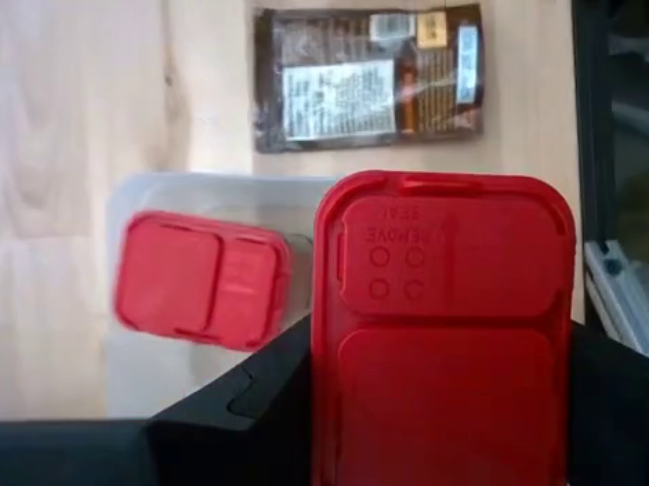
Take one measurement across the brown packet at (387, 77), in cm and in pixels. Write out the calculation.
True span ≈ 12.3 cm
Endpoints: (256, 81), (482, 75)
Span in pixels = √((482 − 256)² + (81 − 75)²) = 226 px
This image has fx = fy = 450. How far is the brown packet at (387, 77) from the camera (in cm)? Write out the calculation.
Depth = focal length × true span / span in pixels = 450 × 12.3 / 226 = 24.5 cm
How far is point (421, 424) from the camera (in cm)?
7.5
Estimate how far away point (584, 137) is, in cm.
25.3
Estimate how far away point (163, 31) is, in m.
0.248
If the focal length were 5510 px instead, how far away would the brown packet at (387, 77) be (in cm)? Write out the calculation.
Depth = focal length × true span / span in pixels = 5510 × 12.3 / 226 = 299.9 cm
